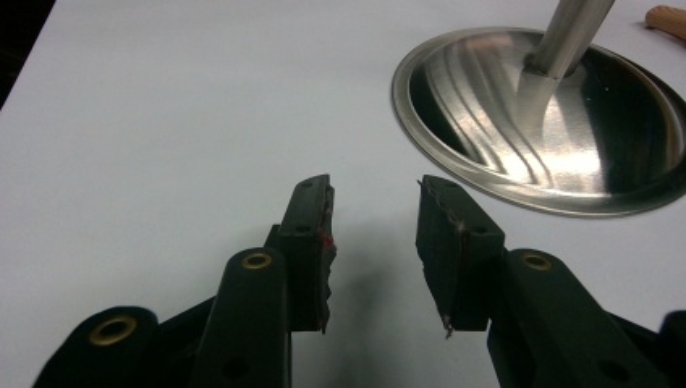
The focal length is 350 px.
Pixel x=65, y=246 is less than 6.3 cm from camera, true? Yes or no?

no

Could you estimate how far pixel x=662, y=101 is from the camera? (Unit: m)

~0.169 m

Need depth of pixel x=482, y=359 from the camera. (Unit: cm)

~10.2 cm

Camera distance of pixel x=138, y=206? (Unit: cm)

~13.9 cm

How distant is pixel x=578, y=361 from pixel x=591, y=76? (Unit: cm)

~18.4 cm

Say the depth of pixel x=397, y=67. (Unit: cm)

~19.5 cm

